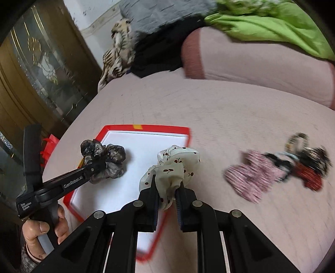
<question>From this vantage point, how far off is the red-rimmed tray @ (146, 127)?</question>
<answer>0.307 m.</answer>
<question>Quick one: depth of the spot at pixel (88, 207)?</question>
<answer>0.232 m.</answer>
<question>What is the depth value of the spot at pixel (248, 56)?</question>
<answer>0.295 m.</answer>
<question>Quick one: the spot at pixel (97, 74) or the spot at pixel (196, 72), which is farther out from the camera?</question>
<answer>The spot at pixel (97, 74).</answer>
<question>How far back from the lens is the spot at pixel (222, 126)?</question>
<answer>0.271 m.</answer>
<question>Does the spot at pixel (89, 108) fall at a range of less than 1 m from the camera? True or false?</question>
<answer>True.</answer>
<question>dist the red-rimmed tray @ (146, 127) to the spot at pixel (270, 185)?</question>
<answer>0.296 m.</answer>
